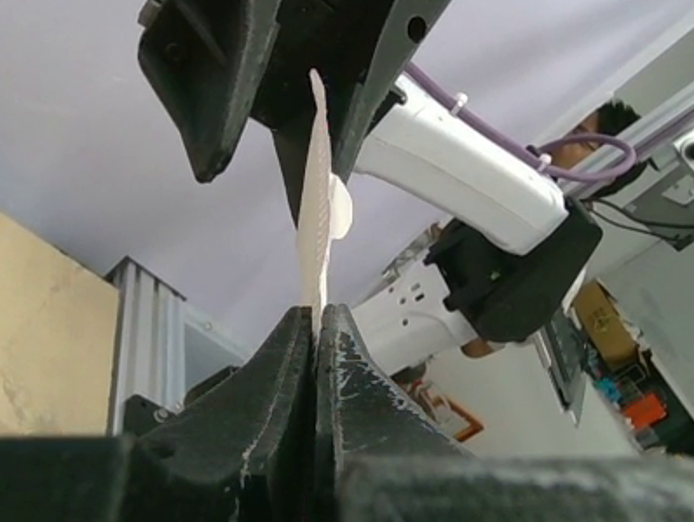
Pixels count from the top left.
**Which of these two is further from the camera: the point at 61,103, the point at 579,222?**
the point at 61,103

**Which of these two is further from the camera: the point at 623,327, the point at 229,208?**
the point at 623,327

**Which of these two is further from the camera: the point at 293,234, the point at 2,142?**
the point at 293,234

**Say the depth of the point at 175,248.**
849 mm

